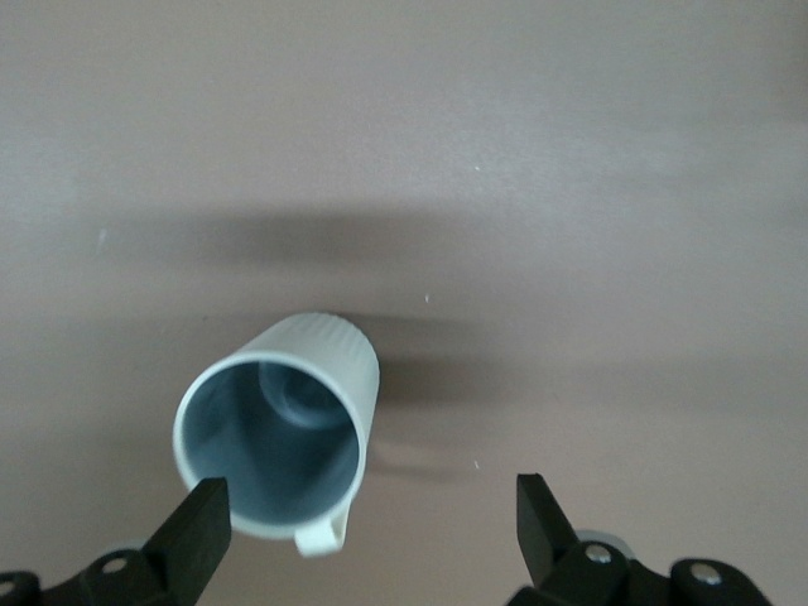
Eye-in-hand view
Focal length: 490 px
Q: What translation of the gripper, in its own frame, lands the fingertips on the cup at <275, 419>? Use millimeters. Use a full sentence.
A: Move the gripper 67 mm to the left, 24 mm down and 127 mm forward.
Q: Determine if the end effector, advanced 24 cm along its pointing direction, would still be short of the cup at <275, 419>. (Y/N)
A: N
